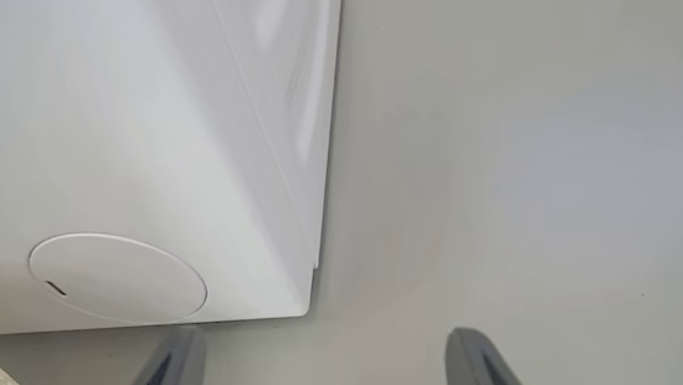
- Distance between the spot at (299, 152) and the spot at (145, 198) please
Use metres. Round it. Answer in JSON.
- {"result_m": 0.13}
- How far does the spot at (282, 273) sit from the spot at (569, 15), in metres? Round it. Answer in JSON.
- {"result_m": 0.36}
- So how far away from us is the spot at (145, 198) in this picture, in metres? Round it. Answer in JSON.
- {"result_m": 0.30}
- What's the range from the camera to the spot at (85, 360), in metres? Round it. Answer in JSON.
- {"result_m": 0.42}
